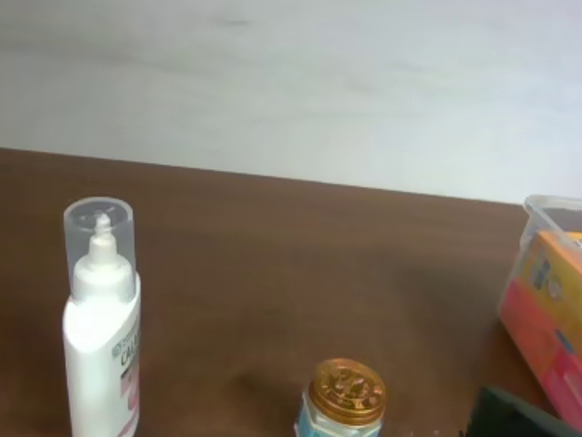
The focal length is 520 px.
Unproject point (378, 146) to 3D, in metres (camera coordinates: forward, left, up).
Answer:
(0.632, -0.099, 0.084)

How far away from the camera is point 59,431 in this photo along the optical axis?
0.271 metres

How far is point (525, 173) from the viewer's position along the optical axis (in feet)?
2.161

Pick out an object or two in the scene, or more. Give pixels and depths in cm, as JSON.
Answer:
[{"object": "white bottle", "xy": [103, 346], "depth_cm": 21.5}, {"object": "small gold-lidded jar", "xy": [342, 415], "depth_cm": 26.4}]

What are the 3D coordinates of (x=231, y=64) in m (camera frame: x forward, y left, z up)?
(0.577, 0.068, 0.170)

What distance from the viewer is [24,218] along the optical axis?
18.24 inches

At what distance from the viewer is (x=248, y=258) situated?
46.5cm

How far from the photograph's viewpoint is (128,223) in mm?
219

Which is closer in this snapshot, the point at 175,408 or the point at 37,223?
the point at 175,408

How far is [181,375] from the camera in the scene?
32.6cm

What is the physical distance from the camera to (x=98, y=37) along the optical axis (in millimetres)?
555

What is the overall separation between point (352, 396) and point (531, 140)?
0.477m

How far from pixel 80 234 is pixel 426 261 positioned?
0.372 meters

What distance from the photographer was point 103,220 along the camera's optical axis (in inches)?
8.36

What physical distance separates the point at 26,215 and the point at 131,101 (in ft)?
0.628

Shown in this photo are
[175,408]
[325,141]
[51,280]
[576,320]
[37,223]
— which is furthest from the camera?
[325,141]

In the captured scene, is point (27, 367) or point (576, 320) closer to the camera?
point (27, 367)

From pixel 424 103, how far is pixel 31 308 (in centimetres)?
46.4
